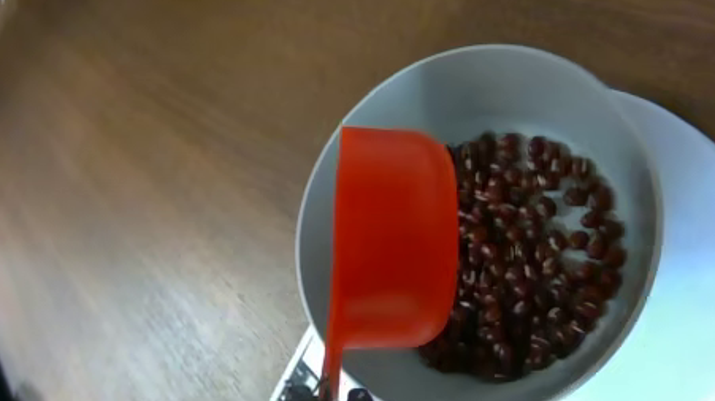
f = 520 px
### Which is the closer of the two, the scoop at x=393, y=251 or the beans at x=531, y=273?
scoop

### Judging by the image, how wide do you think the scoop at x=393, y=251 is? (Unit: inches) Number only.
1.2

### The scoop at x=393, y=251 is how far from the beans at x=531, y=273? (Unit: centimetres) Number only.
7.9

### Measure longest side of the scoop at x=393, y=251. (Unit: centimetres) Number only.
5.9

